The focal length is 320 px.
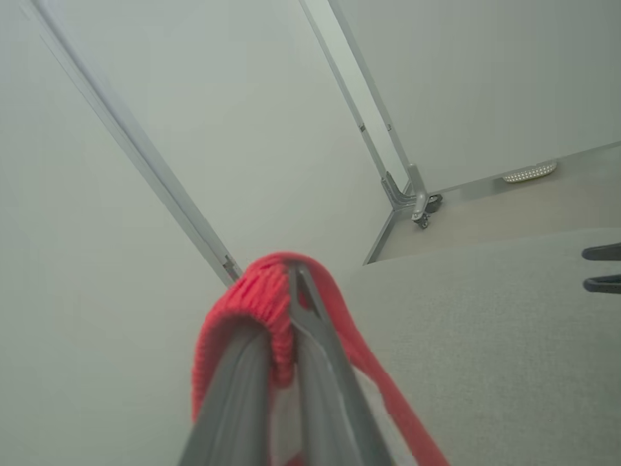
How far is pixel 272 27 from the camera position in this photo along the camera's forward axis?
1.027m

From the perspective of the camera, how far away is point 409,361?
0.442 meters

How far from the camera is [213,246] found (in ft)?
2.449

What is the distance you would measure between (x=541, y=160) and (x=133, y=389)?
1283 mm

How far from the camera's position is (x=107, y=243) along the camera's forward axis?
562mm

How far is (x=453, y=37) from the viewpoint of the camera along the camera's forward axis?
99.5 cm

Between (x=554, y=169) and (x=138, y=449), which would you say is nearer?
(x=138, y=449)

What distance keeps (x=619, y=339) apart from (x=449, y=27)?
0.982 meters

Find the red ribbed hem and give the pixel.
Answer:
(255,305)

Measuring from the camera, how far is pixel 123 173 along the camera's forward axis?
0.610m

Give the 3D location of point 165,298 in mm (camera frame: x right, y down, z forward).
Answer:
(-294, 132, 630)

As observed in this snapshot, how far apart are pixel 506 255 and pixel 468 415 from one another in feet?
0.935

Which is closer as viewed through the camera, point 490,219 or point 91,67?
point 91,67

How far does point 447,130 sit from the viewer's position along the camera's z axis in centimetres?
116.1

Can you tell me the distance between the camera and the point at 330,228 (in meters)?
1.075

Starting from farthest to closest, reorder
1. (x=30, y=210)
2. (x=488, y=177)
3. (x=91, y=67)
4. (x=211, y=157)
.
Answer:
(x=488, y=177)
(x=211, y=157)
(x=91, y=67)
(x=30, y=210)

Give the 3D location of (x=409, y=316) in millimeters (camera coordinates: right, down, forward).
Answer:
(154, 132, 521)

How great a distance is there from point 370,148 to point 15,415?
51.54 inches
